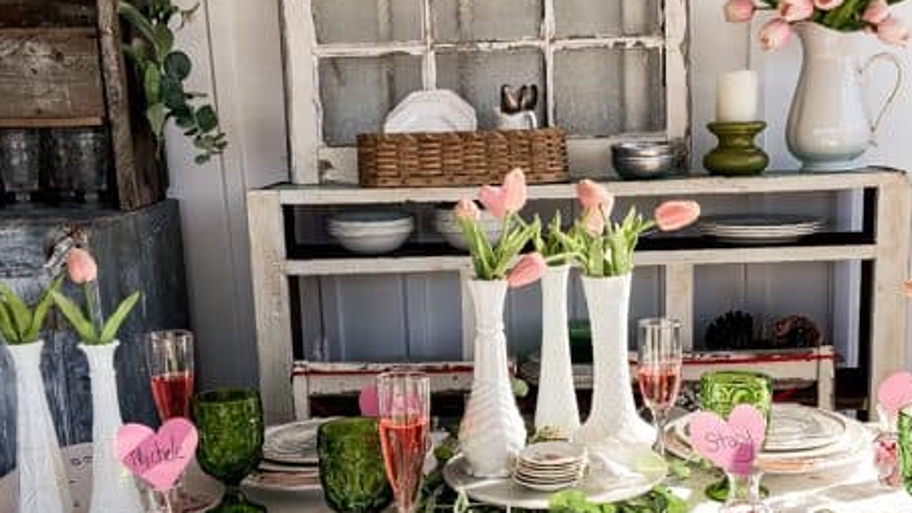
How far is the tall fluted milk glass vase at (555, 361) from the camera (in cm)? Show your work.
Opposite edges: (558, 263), (558, 438)
Real size ≈ 22.3 cm
Size in pixels = 438 - 263 = 175 px
Focal length ≈ 1250 px
Distance = focal length * real size / size in pixels = 1250 * 22.3 / 175 = 159.3 cm
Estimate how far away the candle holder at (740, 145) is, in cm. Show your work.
Opposite edges: (702, 159), (769, 159)
Real size ≈ 13.9 cm
Size in pixels = 769 - 702 = 67 px
Distance = focal length * real size / size in pixels = 1250 * 13.9 / 67 = 259.3 cm
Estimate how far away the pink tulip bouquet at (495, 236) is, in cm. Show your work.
Opposite edges: (486, 185), (517, 287)
Real size ≈ 12.7 cm
Size in pixels = sqrt((517 - 486)^2 + (287 - 185)^2) = 107 px
Distance = focal length * real size / size in pixels = 1250 * 12.7 / 107 = 148.4 cm
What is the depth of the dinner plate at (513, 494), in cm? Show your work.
Opposite edges: (447, 484), (665, 473)
Real size ≈ 25.9 cm
Size in pixels = sqrt((665 - 447)^2 + (484 - 473)^2) = 218 px
Distance = focal length * real size / size in pixels = 1250 * 25.9 / 218 = 148.5 cm
